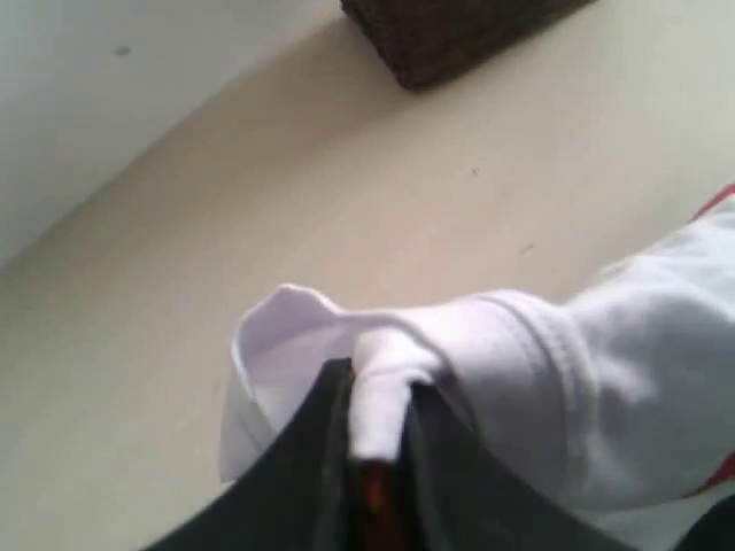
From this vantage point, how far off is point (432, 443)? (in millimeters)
about 82 mm

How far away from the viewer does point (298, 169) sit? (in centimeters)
about 63.8 cm

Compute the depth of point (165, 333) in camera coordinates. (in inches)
about 22.4 in

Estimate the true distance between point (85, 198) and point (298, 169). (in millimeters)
about 284 mm

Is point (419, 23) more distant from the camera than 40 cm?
yes

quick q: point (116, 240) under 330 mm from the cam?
no

